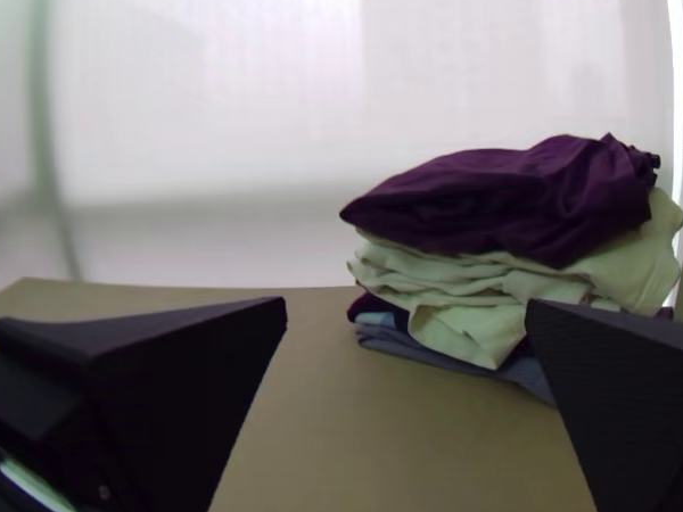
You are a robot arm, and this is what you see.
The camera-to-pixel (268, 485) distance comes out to 25.4 cm.
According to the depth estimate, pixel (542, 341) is 9.2 cm from the camera.
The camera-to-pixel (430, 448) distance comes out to 27.0 cm.
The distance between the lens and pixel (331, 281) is 69.9 cm.
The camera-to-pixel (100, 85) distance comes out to 63.8 cm.
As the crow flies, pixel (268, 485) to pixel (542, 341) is 24.6 cm.
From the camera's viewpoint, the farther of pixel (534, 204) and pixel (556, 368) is pixel (534, 204).
